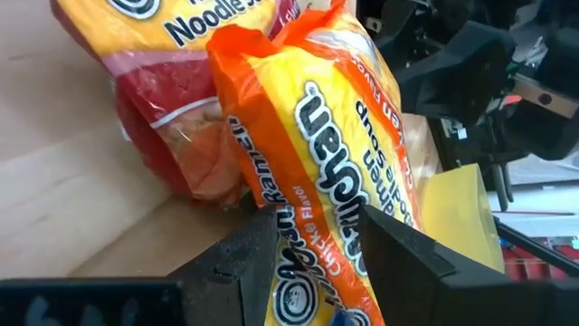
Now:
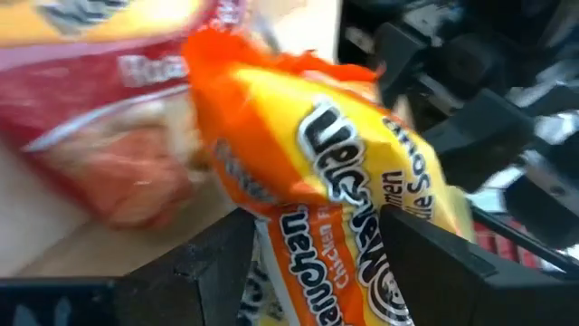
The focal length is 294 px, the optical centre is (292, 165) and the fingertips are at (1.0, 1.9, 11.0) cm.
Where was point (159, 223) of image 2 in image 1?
[228, 200]
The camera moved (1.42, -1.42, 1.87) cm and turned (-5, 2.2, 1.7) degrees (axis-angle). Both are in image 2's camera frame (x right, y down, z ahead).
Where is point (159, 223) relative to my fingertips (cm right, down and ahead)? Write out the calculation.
Match in image 1: (228, 200)
Lens distortion: small
Without the rotation = (228, 200) rotated by (5, -2.2, -1.7) degrees = (217, 176)
Shift in x = 217 − 159 = 58 px
Pixels from centre = 217 − 292 = -75 px
Depth = (focal length × move right − pixels from centre × move ahead) ÷ shift = (294 × 1.42 − (-75) × 1.87) ÷ 58 = (417.48 − (-140.25)) ÷ 58 = 557.73 ÷ 58 = 9.6 cm
Right of the camera = (x − centre x) × depth ÷ focal length = (159 − 292) × 9.6 ÷ 294 = -4.3 cm
Down from the camera = (y − centre y) × depth ÷ focal length = (223 − 165) × 9.6 ÷ 294 = 1.9 cm
Offset = (right, down, depth) − fingertips = (-4.3, 1.9, 9.6) − (1.0, 1.9, 11.0) = (-5.3, 0.0, -1.4) cm
Would the fingertips close on that exact spot? no
